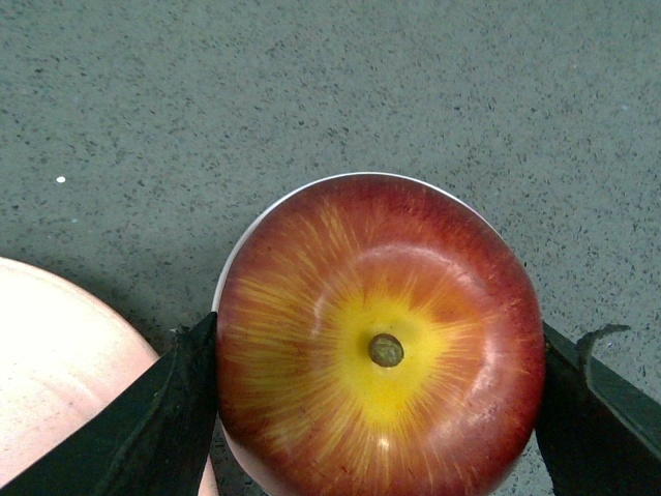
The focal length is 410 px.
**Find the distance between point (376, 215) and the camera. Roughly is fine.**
3in

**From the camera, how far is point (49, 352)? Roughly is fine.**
6in

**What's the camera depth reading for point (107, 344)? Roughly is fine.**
6in

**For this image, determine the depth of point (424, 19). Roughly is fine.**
11in

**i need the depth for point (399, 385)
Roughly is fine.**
3in

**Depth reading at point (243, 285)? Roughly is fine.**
3in

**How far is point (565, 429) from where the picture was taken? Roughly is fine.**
3in

